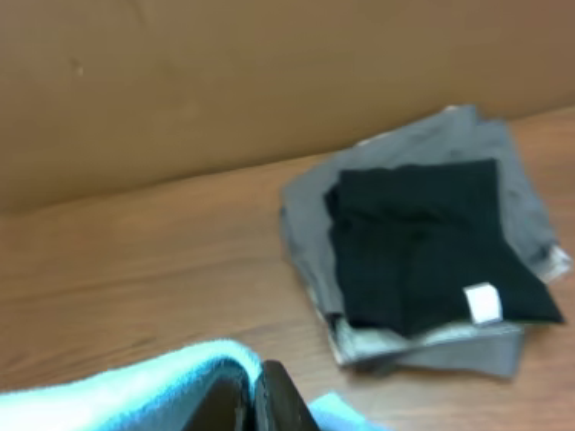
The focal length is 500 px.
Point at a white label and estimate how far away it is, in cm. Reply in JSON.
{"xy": [480, 295], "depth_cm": 48.3}
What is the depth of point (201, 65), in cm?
61.4
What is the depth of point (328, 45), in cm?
60.4
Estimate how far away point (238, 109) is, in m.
0.68
